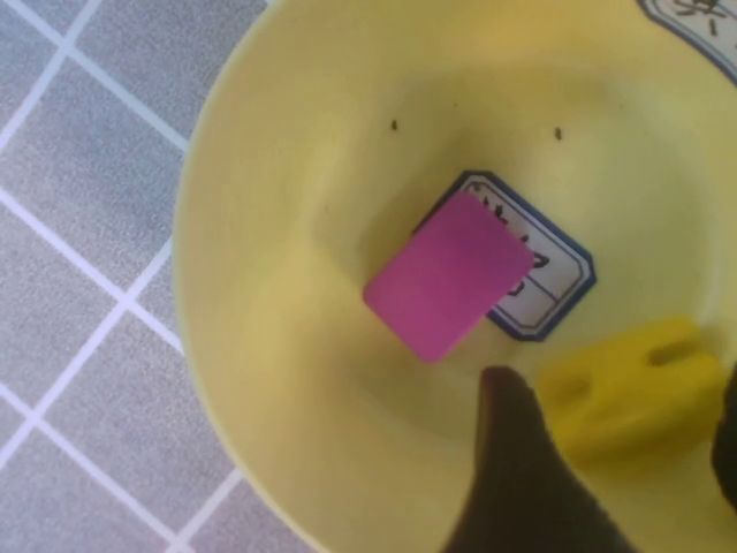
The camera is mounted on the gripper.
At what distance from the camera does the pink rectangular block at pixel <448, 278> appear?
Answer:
15 centimeters
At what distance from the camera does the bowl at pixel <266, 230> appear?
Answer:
15 centimeters
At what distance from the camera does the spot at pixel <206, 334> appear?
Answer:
13 centimeters
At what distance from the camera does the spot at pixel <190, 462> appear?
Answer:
17 centimeters
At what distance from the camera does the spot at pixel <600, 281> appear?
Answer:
15 centimeters
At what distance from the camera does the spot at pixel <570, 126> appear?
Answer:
15 centimeters
